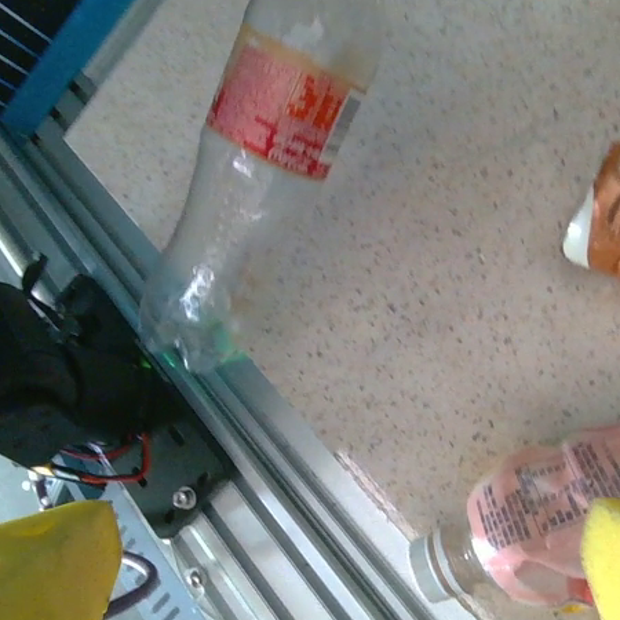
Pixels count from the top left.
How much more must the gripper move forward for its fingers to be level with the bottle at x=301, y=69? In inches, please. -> 6.9 in.
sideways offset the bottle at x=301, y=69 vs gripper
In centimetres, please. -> 1.9 cm to the left.
